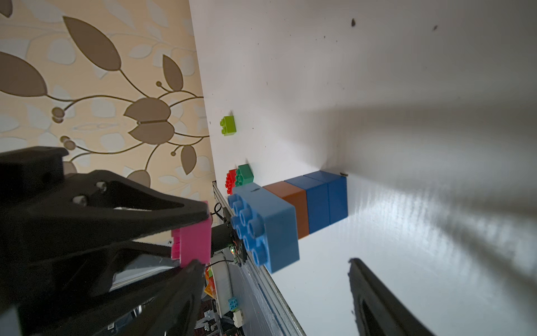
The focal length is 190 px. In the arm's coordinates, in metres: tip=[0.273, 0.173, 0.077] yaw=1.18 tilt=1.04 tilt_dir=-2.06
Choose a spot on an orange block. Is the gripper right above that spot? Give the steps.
Orange block: at (289, 193)
Where the gripper would land: (281, 267)
Offset right in the image ~ -0.025 m, after correcting for the viewing angle (in raw pixels, the point is right of the landing spot)
Offset up in the image ~ 0.023 m
Image right, in the arm's axes = (cos(yaw), sin(yaw)) = (cos(1.18), sin(1.18)) = (0.381, 0.925)
Image up, in the arm's axes = (-sin(yaw), cos(yaw)) = (-0.925, 0.381)
Move = offset right * image right + offset up * image up = -0.025 * (0.381, 0.925) + 0.023 * (-0.925, 0.381) = (-0.031, -0.014) m
New position = tip + move = (0.273, 0.173) + (-0.031, -0.014) = (0.242, 0.159) m
Distance to move = sqrt((-0.031)**2 + (-0.014)**2) = 0.034 m
Lined up (within 0.02 m)? 0.034 >= 0.02, so no
